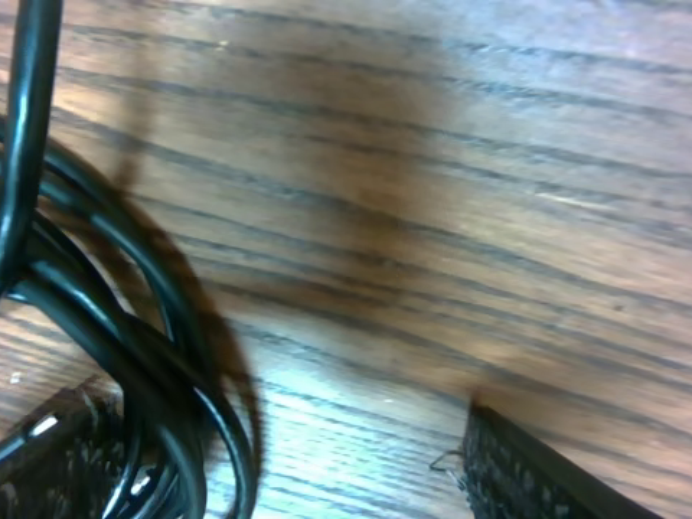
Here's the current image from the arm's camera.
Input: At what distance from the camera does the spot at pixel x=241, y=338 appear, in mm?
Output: 96 millimeters
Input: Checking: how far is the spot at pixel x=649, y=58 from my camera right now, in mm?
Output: 80 millimeters
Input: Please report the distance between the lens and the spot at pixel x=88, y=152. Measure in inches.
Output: 3.4 inches
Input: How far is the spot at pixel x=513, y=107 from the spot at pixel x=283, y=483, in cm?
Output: 9.1 centimeters
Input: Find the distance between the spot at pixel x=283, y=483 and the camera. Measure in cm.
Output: 10.6 centimeters
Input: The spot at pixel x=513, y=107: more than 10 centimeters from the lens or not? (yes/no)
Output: no
